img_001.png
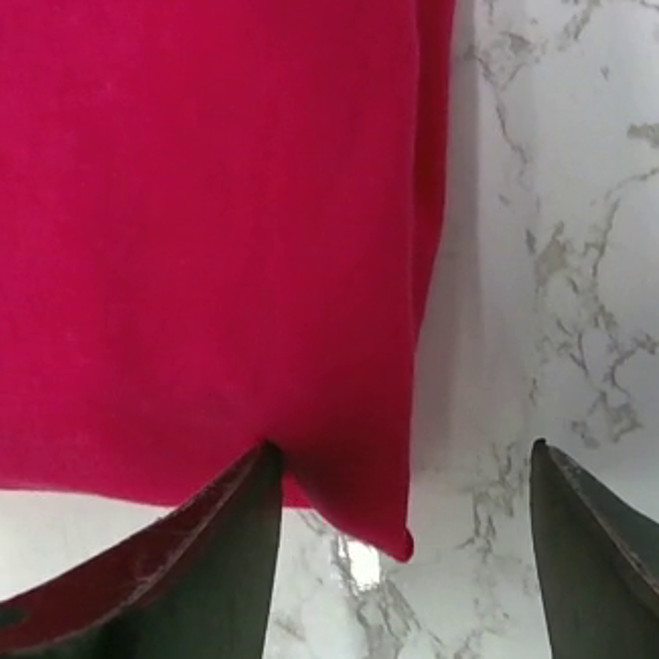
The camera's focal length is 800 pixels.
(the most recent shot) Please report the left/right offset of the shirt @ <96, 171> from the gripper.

Left 5.9 cm.

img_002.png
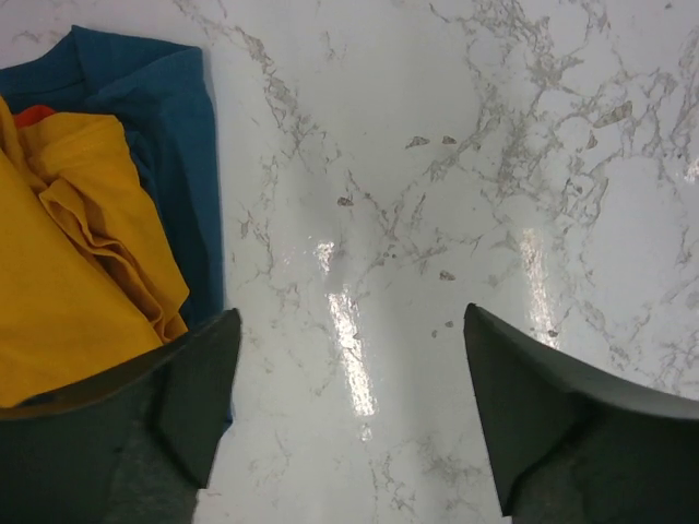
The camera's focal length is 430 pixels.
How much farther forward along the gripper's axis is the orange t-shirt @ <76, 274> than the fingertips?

5.4 cm.

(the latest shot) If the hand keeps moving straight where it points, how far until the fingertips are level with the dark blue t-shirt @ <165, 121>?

16.3 cm.

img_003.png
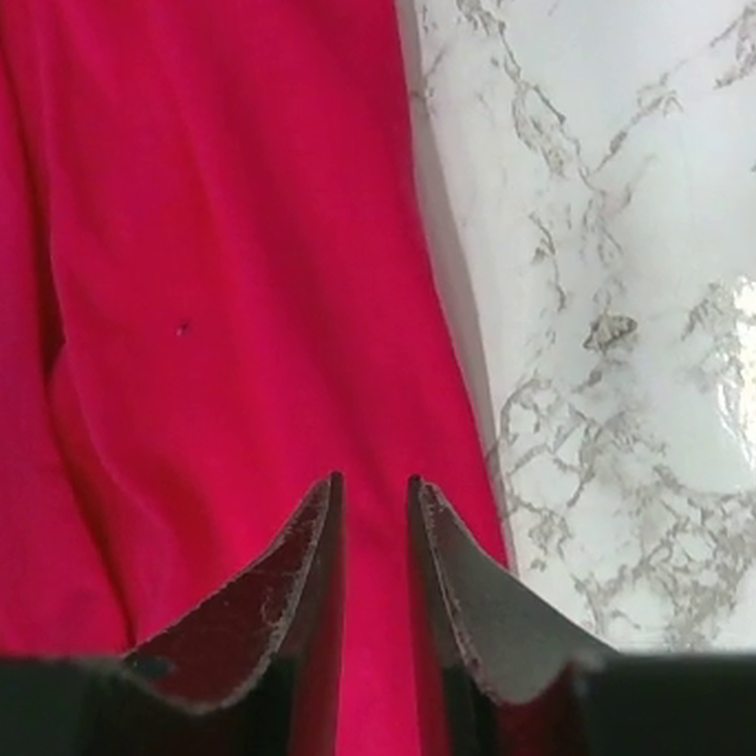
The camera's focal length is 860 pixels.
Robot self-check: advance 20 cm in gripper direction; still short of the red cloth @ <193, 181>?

No.

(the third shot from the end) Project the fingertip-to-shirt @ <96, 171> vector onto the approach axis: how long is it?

4.4 cm.

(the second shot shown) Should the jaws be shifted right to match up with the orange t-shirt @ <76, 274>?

No.

